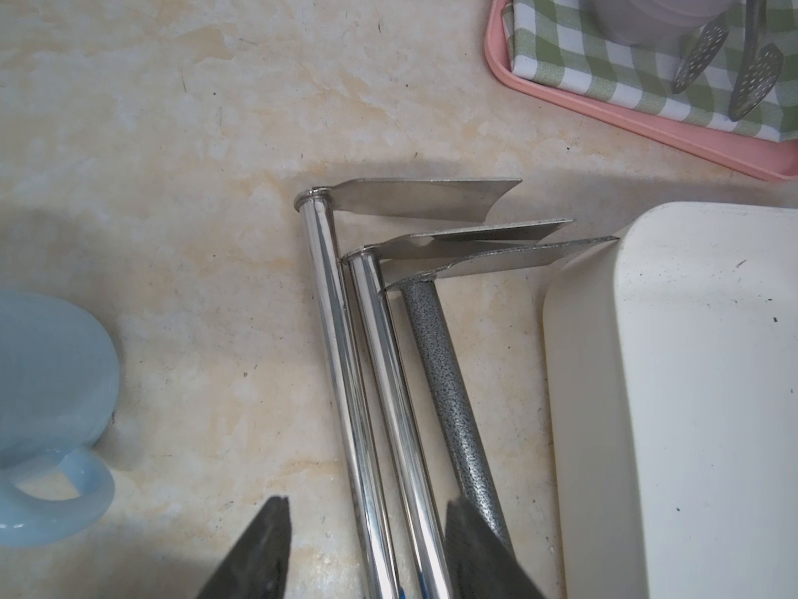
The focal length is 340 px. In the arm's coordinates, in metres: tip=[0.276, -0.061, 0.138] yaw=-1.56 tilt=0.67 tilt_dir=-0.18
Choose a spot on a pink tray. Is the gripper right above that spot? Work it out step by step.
Pink tray: at (747, 158)
Going straight down, the gripper lands at: (326, 430)
Offset right in the image ≈ 0.358 m
Offset up in the image ≈ 0.203 m
Image right, in the arm's axes = (cos(yaw), sin(yaw)) = (cos(-1.56), sin(-1.56)) = (0.011, -1.000)
Image up, in the arm's axes = (-sin(yaw), cos(yaw)) = (1.000, 0.011)
Move = offset right × image right + offset up × image up = 0.358 × (0.011, -1.000) + 0.203 × (1.000, 0.011) = (0.207, -0.356) m
New position = tip + move = (0.276, -0.061) + (0.207, -0.356) = (0.483, -0.417) m
Distance to move = √(0.207² + (-0.356)²) = 0.412 m
Lined up (within 0.02 m)? 0.412 ≥ 0.02, so no
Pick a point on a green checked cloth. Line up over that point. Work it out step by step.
Green checked cloth: at (561, 53)
Going straight down, the gripper lands at: (326, 430)
Offset right in the image ≈ 0.184 m
Offset up in the image ≈ 0.270 m
Image right, in the arm's axes = (cos(yaw), sin(yaw)) = (cos(-1.56), sin(-1.56)) = (0.011, -1.000)
Image up, in the arm's axes = (-sin(yaw), cos(yaw)) = (1.000, 0.011)
Move = offset right × image right + offset up × image up = 0.184 × (0.011, -1.000) + 0.270 × (1.000, 0.011) = (0.272, -0.181) m
New position = tip + move = (0.276, -0.061) + (0.272, -0.181) = (0.548, -0.242) m
Distance to move = √(0.272² + (-0.181)²) = 0.327 m
Lined up already (within 0.02 m)? 0.327 ≥ 0.02, so no
